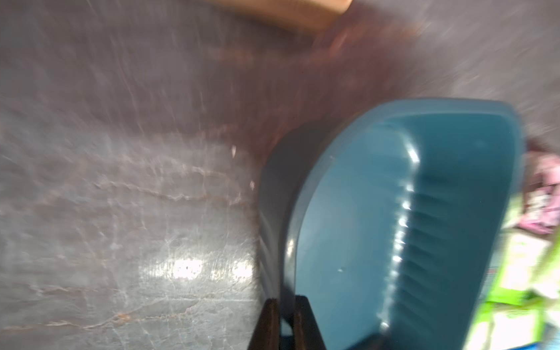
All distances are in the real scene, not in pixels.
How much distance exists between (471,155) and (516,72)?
146mm

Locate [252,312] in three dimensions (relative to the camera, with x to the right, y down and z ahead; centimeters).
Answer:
(-2.5, 11.6, 20.0)

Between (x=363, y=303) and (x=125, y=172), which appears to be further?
(x=363, y=303)

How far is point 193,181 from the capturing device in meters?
0.17

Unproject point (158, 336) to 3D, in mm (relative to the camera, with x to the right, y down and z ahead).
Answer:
(-102, 127, 186)

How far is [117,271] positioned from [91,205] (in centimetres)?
5.1

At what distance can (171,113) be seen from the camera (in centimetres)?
16.4

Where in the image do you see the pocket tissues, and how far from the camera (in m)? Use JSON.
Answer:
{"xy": [549, 267], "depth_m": 0.232}

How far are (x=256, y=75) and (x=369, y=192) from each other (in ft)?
0.40

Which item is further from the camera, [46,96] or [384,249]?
[384,249]

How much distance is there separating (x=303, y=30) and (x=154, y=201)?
0.16 m

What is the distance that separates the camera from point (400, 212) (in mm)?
199

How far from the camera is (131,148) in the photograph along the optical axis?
0.16 metres

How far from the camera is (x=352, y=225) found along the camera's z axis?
0.18m

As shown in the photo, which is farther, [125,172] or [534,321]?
[534,321]

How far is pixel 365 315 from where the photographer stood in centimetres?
20.7

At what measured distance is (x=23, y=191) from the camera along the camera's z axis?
153 mm

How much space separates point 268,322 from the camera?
7.6cm
